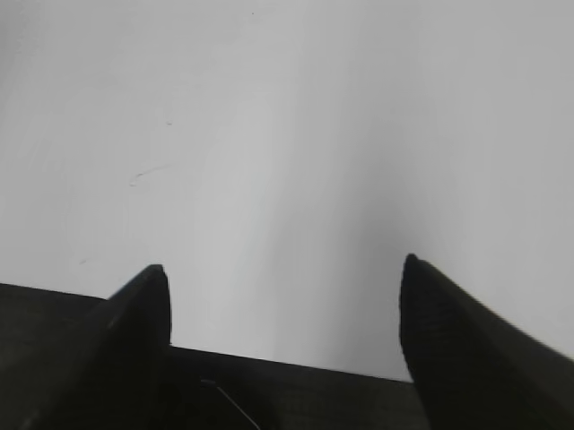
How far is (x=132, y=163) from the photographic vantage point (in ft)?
1.16

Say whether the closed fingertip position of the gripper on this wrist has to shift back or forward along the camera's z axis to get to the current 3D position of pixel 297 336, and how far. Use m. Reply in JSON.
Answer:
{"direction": "forward", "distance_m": 0.192}

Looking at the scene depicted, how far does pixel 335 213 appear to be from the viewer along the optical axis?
33.9 centimetres

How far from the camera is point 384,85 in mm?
371

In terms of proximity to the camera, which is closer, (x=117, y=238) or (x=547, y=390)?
(x=547, y=390)

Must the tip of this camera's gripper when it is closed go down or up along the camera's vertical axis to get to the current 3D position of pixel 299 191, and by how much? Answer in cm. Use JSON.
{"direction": "up", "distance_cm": 3.1}

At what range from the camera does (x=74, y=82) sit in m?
0.38

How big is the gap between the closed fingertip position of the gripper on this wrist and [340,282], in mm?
209

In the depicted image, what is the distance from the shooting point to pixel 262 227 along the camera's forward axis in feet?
1.10

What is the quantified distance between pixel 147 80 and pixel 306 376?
269 mm

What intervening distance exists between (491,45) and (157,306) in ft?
1.23

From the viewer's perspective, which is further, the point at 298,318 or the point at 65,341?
the point at 298,318

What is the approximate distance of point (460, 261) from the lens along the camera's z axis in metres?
0.33

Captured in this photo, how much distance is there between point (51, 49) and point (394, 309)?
1.171ft

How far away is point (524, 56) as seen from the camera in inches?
14.81

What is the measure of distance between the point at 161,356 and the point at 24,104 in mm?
340

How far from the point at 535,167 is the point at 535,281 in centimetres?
8.9

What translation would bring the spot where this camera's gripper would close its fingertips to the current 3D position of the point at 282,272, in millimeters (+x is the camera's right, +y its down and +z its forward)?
(-3, 30, 205)

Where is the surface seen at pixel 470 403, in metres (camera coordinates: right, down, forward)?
(0.034, 0.038, 0.082)

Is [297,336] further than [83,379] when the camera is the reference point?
Yes

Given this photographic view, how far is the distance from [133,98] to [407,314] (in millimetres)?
324

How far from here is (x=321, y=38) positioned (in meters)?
0.38

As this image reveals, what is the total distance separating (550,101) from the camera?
0.36 meters

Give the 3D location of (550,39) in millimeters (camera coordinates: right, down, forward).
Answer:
(224, -136, 381)

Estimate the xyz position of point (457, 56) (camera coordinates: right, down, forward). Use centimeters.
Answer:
(14.4, -12.1, 37.7)
